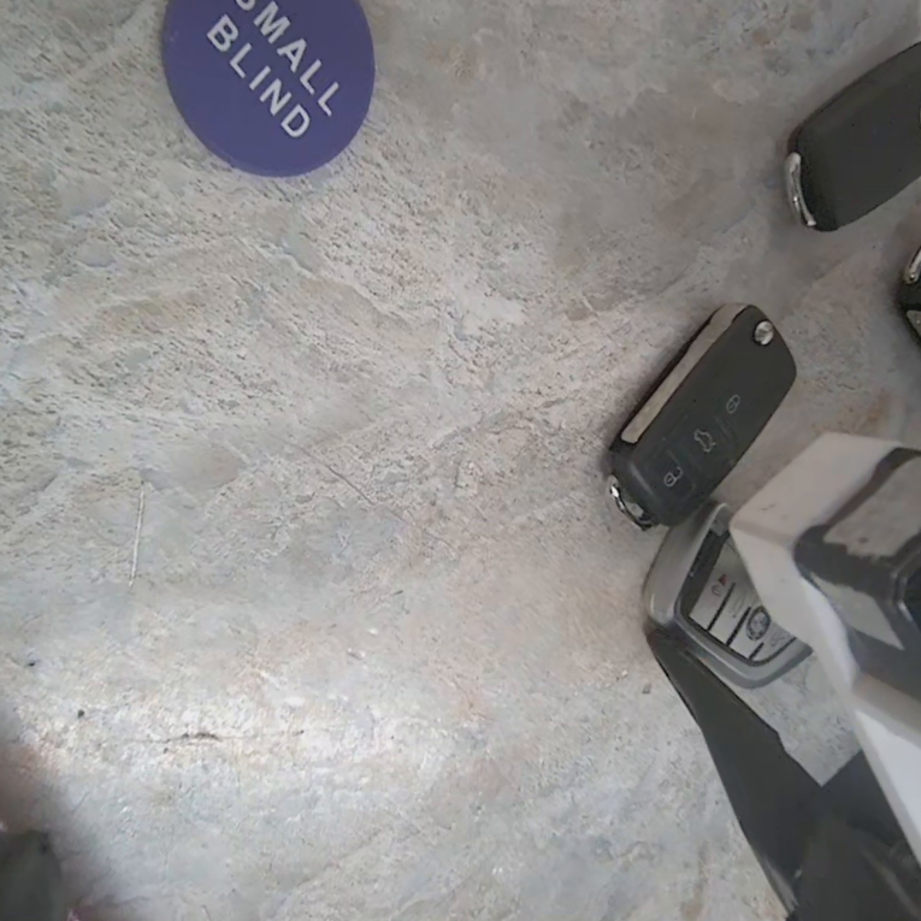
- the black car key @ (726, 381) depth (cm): 23.2
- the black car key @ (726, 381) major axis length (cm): 6.7
